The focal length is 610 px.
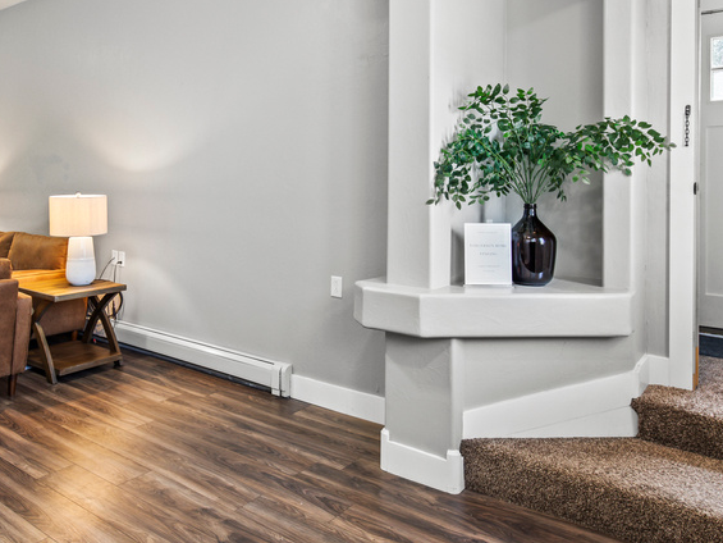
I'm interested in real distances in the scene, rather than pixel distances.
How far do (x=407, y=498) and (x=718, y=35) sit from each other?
347cm

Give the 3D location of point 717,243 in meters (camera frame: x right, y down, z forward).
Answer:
(2.17, -0.19, 4.26)

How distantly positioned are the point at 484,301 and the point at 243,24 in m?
2.27

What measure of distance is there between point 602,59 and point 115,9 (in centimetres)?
336

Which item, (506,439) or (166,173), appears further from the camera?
(166,173)

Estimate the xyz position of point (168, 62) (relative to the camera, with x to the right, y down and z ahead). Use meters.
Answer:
(-1.33, -1.44, 3.94)

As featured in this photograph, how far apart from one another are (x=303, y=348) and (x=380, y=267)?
0.69 meters

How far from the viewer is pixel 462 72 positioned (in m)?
2.71

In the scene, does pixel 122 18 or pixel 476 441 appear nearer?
pixel 476 441

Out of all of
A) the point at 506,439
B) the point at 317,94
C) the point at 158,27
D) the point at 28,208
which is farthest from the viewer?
the point at 28,208

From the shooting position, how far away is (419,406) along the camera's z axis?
259cm

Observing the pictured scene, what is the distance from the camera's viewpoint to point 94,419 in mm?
2979

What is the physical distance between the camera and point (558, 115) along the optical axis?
9.79ft

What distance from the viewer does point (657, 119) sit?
2.83 meters

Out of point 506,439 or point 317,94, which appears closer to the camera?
point 506,439

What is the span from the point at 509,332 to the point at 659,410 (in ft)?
2.25

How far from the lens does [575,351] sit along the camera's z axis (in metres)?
2.72

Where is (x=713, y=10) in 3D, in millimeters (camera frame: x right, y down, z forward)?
(2044, -1561, 3947)

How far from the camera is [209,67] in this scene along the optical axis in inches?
147

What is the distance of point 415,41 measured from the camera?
2508 millimetres

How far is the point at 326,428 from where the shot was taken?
10.1ft

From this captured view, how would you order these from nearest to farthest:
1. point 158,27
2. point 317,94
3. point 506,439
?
point 506,439, point 317,94, point 158,27

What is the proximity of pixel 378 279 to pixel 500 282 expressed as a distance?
1.68 ft
